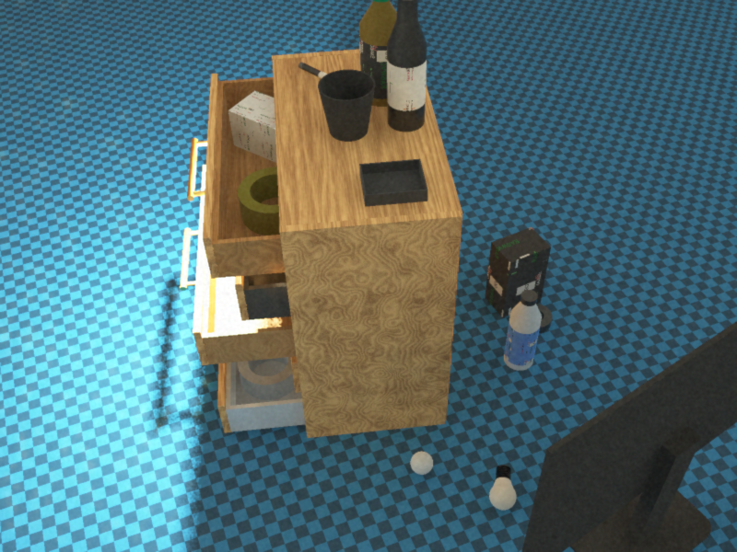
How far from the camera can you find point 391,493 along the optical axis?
56.09 inches

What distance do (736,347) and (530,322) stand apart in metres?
0.463

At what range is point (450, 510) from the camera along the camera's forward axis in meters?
1.400

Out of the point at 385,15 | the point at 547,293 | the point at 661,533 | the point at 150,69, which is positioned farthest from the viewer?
the point at 150,69

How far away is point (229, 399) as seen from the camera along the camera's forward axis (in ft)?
4.828

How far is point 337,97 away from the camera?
4.271ft

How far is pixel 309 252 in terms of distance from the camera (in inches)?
46.31

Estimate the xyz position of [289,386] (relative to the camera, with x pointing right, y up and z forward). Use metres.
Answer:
(-0.149, -0.210, 1.550)

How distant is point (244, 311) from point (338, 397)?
0.261 meters

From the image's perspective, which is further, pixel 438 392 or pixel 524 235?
pixel 524 235

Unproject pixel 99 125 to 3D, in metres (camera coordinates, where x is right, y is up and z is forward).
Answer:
(-0.730, 0.408, 2.222)

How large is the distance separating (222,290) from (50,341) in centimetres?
45.6

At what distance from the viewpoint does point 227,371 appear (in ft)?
4.978

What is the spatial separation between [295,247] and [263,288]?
115mm

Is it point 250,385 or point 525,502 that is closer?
point 525,502

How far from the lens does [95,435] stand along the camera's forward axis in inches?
59.92

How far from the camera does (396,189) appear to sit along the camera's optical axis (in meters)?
1.200
